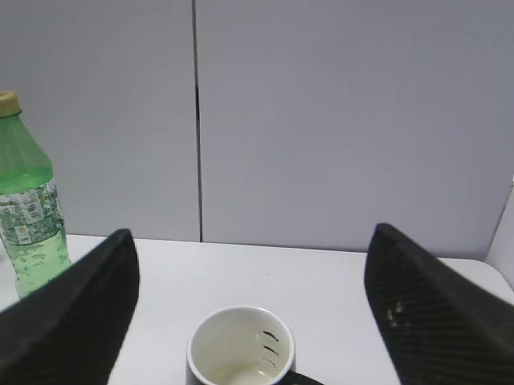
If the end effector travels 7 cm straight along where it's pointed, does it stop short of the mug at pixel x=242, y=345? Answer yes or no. Yes.
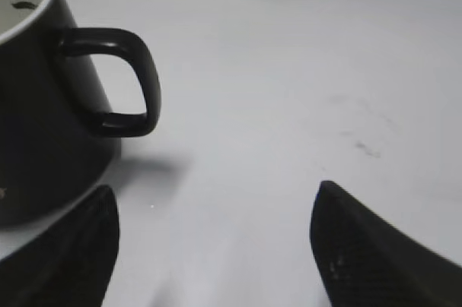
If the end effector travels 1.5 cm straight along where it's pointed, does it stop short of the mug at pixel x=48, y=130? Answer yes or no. Yes.
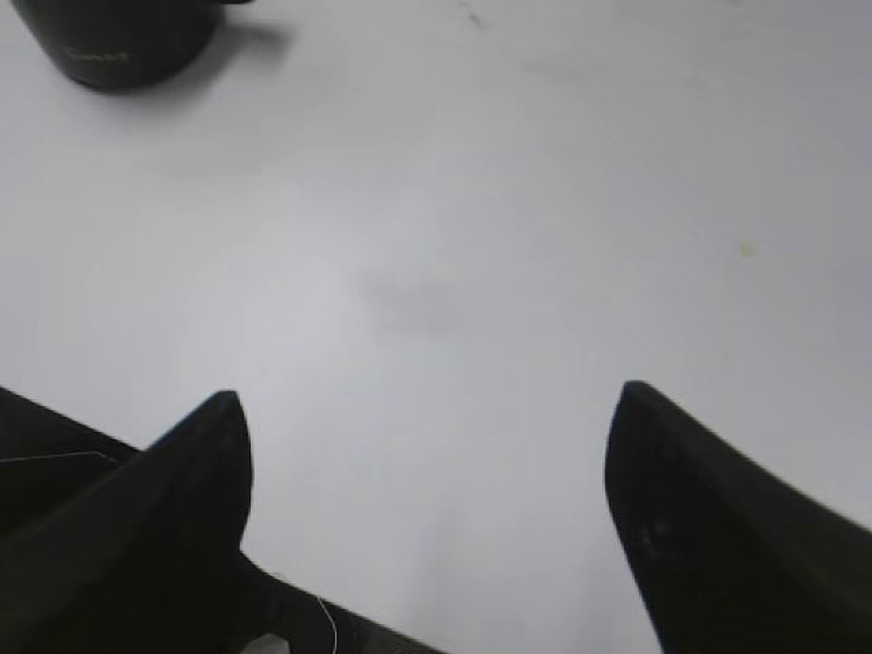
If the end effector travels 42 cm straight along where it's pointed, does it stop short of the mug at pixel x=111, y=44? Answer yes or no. No.
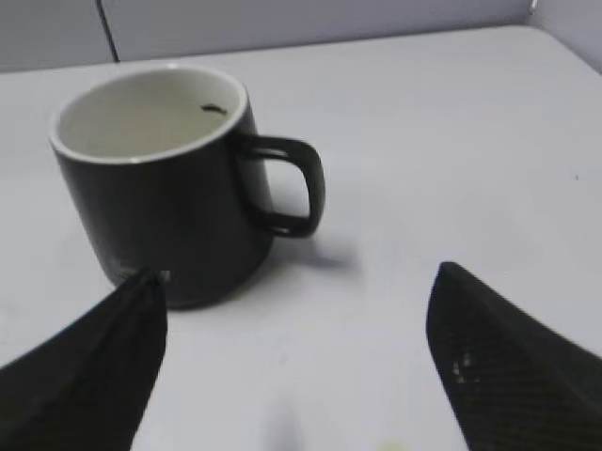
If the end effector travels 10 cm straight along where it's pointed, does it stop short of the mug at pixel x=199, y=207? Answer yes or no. No.
